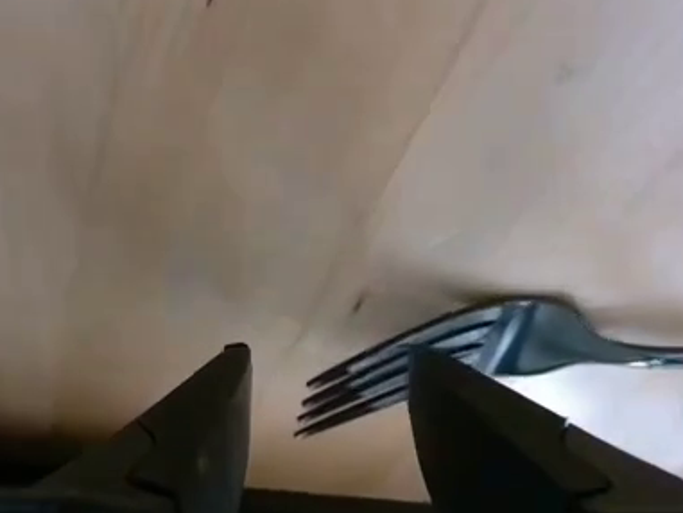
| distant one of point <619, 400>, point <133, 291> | Point <619, 400>. |
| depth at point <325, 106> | 3.6 in. |
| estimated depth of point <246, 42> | 3.2 in. |
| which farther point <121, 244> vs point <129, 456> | Point <121, 244>. |
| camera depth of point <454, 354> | 5.3 in. |
